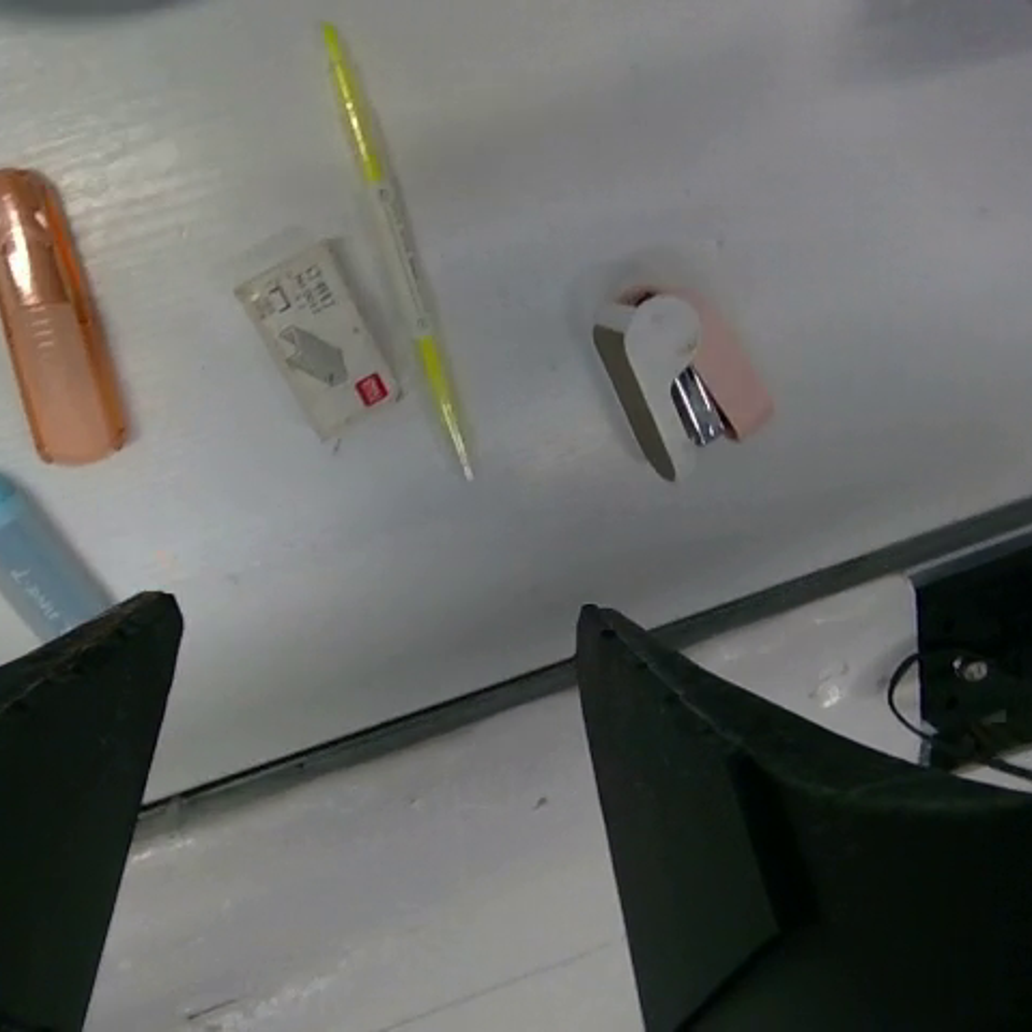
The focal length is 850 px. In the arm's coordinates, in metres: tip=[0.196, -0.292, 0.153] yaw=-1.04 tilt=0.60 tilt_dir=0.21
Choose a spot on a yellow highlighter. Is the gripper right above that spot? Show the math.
Yellow highlighter: pixel (394, 235)
Going straight down, the gripper lands at: (301, 442)
Offset right in the image ≈ 0.029 m
Offset up in the image ≈ 0.065 m
Image right, in the arm's axes = (cos(yaw), sin(yaw)) = (cos(-1.04), sin(-1.04)) = (0.506, -0.862)
Image up, in the arm's axes = (-sin(yaw), cos(yaw)) = (0.862, 0.506)
Move = offset right * image right + offset up * image up = 0.029 * (0.506, -0.862) + 0.065 * (0.862, 0.506) = (0.071, 0.008) m
New position = tip + move = (0.196, -0.292) + (0.071, 0.008) = (0.267, -0.284) m
Distance to move = sqrt(0.071^2 + 0.008^2) = 0.071 m
Lined up (within 0.02 m)? 0.071 >= 0.02, so no
